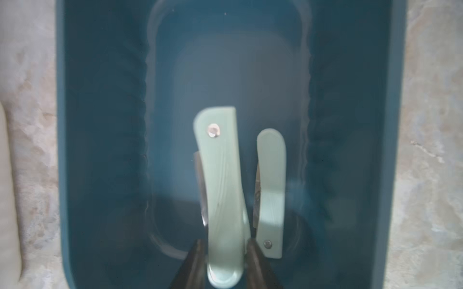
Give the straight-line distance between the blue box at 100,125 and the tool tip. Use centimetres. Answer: 11.0 centimeters
